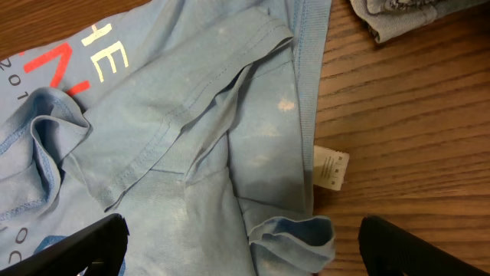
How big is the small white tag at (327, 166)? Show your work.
Actual size ≈ 2.6 cm
Endpoints: (323, 186), (332, 150)
Apparent size = √((332 - 323)² + (186 - 150)²) = 37 px
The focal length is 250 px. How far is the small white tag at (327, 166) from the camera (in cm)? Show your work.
Depth = focal length · actual size / apparent size = 250 · 2.6 / 37 = 17.6 cm
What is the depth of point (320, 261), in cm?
14.1
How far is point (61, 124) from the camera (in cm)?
20.5
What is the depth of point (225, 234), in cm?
15.4
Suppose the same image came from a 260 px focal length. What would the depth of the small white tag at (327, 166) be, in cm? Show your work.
Depth = focal length · actual size / apparent size = 260 · 2.6 / 37 = 18.3 cm
